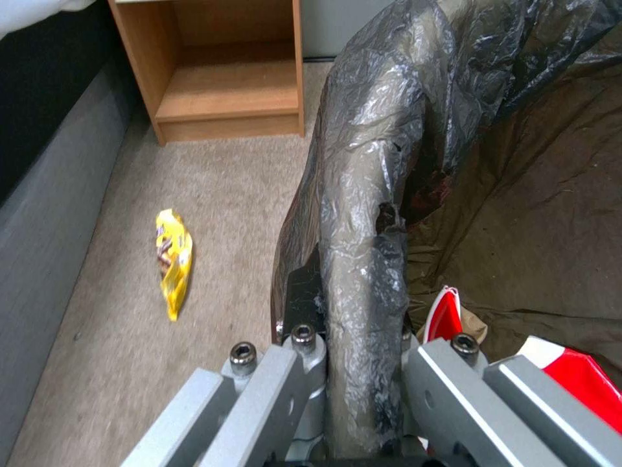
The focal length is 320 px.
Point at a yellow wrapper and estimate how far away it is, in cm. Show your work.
Pixel: (174, 259)
Edge pixels: (160, 264), (192, 264)
Size in the image = 192 - 160 = 32 px
Real size ~ 6.7 cm
Depth = focal length * real size / size in the image = 320 * 6.7 / 32 = 67.0 cm
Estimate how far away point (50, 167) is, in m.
0.573
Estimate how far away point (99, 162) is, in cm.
74.3
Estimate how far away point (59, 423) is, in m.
0.498
